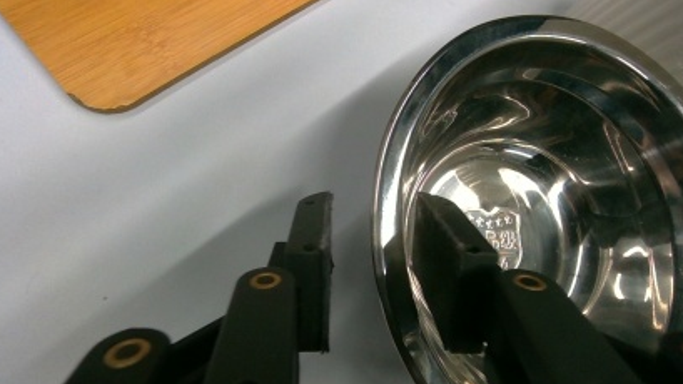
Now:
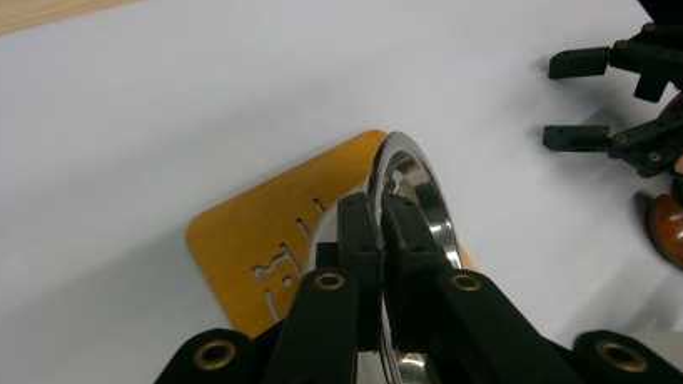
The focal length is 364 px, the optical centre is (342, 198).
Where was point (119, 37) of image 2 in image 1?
out of view
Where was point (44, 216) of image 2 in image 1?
out of view
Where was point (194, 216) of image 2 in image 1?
out of view
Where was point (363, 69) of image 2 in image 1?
out of view
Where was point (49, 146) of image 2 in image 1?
out of view
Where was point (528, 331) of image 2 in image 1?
on the gripper
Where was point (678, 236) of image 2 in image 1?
out of view
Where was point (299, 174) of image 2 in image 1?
out of view
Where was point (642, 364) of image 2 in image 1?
on the gripper
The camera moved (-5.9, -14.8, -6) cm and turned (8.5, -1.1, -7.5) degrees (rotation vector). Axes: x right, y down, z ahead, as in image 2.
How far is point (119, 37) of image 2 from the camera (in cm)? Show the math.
In image 1: out of view, so can't triangulate
Depth ≈ 21.5 cm
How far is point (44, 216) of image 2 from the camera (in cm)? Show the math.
In image 1: out of view, so can't triangulate
Depth ≈ 18.0 cm
